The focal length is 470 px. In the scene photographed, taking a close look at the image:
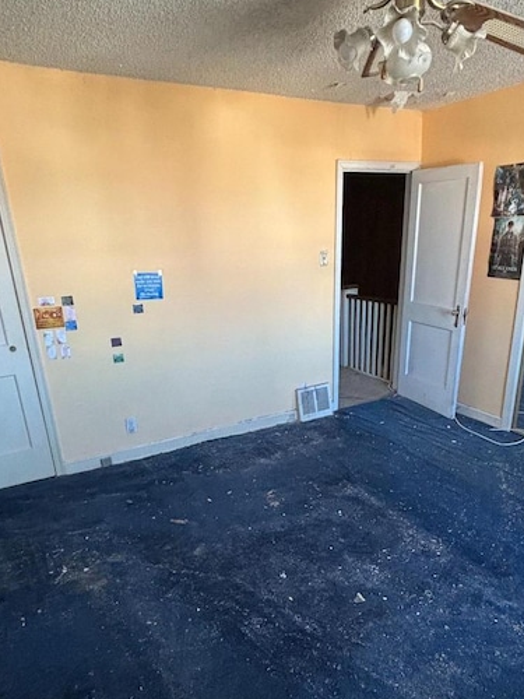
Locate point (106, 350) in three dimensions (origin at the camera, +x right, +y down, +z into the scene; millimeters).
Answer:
(-1059, 33, 3348)

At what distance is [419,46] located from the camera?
1.56 metres

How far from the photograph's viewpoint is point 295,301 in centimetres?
399

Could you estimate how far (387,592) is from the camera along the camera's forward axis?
6.74 ft

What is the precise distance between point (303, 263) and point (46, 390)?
2155 mm

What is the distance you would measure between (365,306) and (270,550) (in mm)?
3540

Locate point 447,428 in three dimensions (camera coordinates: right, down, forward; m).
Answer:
(1.55, 0.67, 3.80)

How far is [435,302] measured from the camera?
408cm

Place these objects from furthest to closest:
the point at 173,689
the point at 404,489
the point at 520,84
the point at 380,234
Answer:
1. the point at 380,234
2. the point at 520,84
3. the point at 404,489
4. the point at 173,689

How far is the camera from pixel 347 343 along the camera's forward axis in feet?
18.5

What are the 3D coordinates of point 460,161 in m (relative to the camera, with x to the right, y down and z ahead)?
(1.60, -1.46, 3.92)

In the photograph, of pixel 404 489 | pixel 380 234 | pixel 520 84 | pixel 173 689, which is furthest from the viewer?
pixel 380 234

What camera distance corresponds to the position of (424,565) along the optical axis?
221 cm

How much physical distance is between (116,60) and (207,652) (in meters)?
3.05

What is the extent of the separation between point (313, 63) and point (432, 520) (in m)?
2.72

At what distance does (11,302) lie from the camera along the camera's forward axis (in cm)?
306

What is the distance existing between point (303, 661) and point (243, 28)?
284 centimetres

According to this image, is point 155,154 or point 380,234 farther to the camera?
point 380,234

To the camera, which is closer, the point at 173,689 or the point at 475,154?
the point at 173,689

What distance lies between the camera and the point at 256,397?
13.0ft

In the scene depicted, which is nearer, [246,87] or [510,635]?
[510,635]

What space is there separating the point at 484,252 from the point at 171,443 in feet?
9.45

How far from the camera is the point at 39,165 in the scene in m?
3.02
